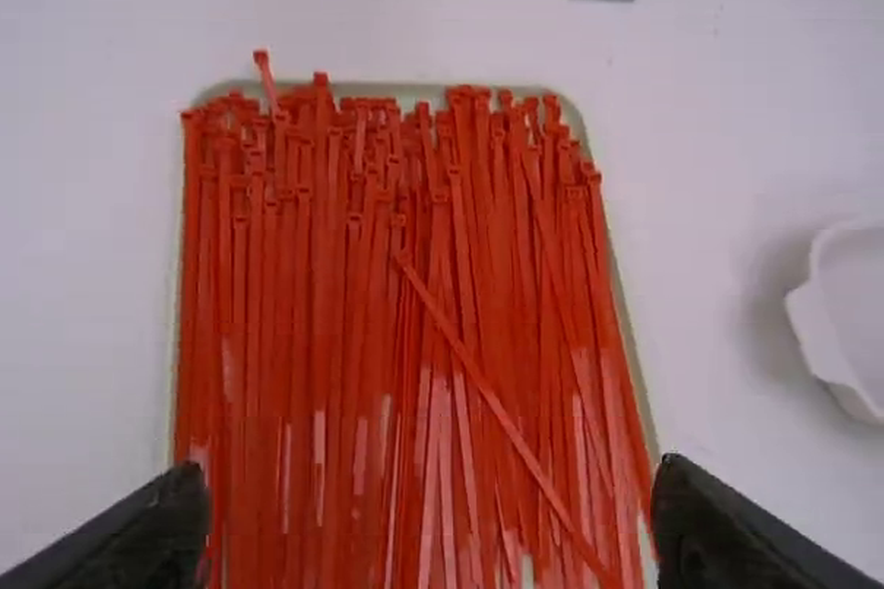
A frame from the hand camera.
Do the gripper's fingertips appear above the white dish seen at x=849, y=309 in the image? No.
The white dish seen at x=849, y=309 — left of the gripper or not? no
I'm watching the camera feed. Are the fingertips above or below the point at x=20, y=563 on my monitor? Above.
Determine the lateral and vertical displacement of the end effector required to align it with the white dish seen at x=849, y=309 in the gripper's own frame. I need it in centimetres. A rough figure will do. 29 centimetres right / 11 centimetres down.
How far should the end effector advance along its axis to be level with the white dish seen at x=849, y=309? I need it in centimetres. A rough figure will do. 27 centimetres forward.
